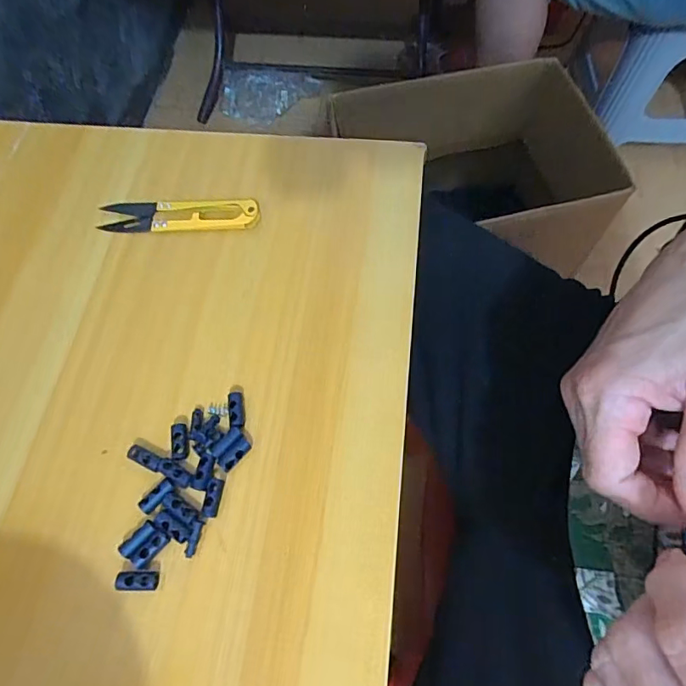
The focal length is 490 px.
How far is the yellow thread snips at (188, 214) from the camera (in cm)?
32.2
